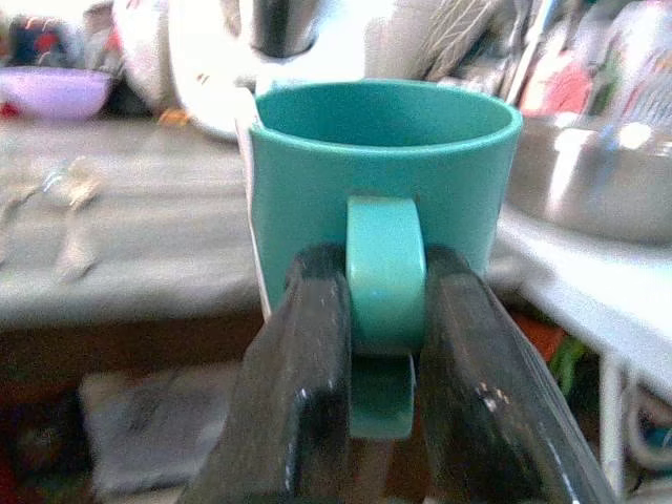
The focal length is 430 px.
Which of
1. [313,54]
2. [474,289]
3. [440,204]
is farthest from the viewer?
[313,54]

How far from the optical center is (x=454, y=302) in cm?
7.0

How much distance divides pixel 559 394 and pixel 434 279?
2.6 centimetres

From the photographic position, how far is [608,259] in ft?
1.303

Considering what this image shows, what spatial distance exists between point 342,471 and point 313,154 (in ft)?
0.195

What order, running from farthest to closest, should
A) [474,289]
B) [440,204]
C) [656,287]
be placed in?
1. [656,287]
2. [440,204]
3. [474,289]

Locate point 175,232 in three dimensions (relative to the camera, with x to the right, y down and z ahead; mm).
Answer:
(-130, -11, 340)

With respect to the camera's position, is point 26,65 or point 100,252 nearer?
point 100,252

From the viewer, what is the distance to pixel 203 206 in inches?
15.59

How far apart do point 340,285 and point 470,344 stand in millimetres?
25

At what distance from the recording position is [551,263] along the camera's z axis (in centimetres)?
38.6

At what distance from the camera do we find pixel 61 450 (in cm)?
88.0

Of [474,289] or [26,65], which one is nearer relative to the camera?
[474,289]

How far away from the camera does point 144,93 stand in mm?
740

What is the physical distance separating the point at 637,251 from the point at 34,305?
0.510 m

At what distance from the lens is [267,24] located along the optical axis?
64.1 cm

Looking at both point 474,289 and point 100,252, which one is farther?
point 100,252

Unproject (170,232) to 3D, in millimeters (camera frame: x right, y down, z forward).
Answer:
(-133, -11, 339)

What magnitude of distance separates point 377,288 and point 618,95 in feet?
2.701

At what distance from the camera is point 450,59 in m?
0.806

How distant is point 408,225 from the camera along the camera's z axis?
0.279ft

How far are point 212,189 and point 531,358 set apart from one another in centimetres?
41.5

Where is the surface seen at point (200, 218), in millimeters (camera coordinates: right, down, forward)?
(-119, -24, 368)
